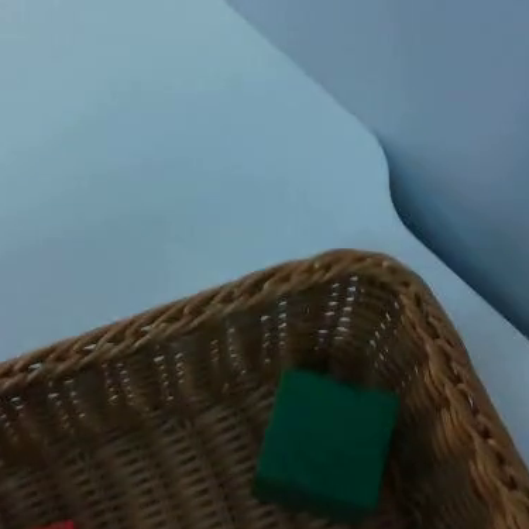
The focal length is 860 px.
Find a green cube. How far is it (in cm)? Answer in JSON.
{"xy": [325, 452], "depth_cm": 34.3}
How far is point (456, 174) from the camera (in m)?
0.44
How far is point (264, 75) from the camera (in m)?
0.48
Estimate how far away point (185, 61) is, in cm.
48.9
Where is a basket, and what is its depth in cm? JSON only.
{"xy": [123, 429], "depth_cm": 39.8}
